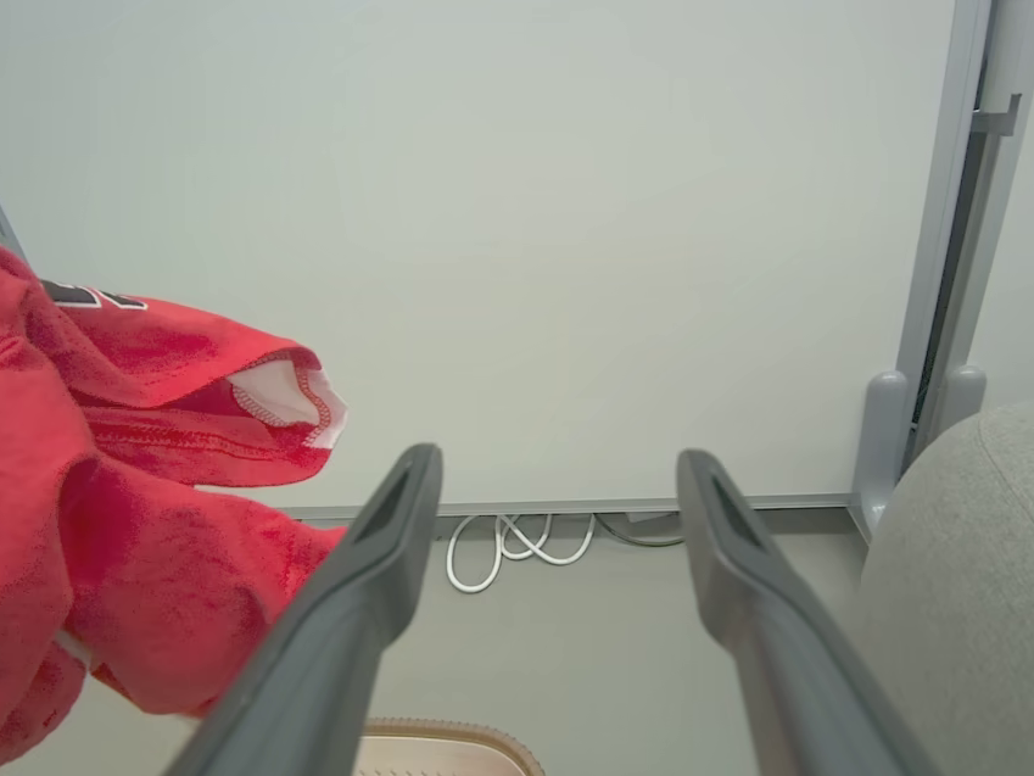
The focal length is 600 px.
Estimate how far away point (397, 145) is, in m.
0.559
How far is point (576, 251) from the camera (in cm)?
59.5
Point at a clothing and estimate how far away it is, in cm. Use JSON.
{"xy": [24, 531], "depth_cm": 11.9}
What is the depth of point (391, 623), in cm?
8.3
